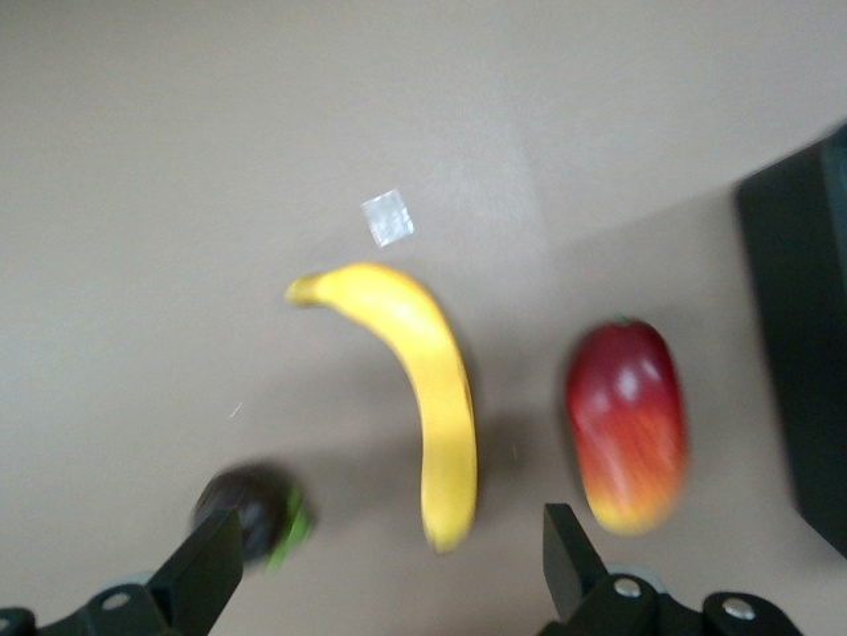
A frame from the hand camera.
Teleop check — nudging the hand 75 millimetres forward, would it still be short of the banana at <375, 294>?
yep
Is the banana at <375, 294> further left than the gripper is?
yep
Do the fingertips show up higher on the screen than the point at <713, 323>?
nope
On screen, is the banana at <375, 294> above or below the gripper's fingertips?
above
